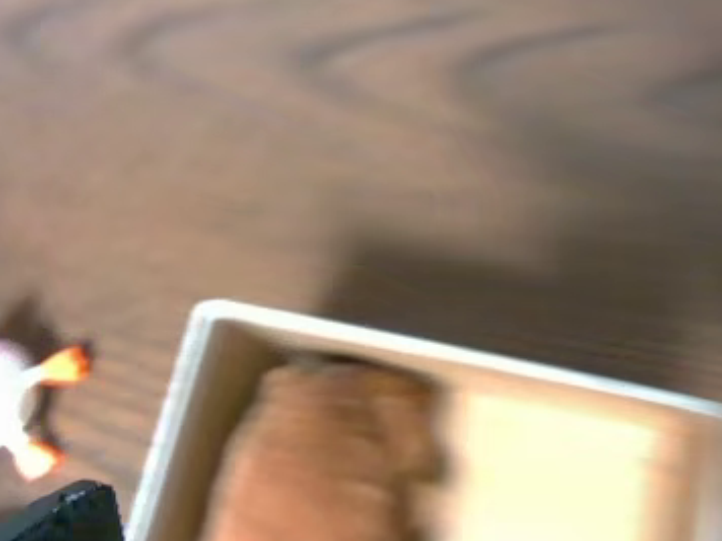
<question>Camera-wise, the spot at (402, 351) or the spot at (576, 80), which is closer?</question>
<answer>spot at (402, 351)</answer>
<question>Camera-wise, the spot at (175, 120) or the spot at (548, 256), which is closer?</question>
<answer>spot at (548, 256)</answer>
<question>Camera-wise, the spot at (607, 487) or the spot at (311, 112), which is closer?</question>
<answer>spot at (607, 487)</answer>
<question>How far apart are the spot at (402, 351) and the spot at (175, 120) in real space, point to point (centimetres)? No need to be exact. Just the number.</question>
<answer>23</answer>
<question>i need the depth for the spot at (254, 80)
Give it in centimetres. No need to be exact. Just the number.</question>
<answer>39</answer>
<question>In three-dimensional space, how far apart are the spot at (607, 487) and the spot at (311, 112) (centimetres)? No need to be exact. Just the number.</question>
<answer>25</answer>
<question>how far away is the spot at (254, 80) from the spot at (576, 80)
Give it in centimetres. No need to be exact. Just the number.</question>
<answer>18</answer>
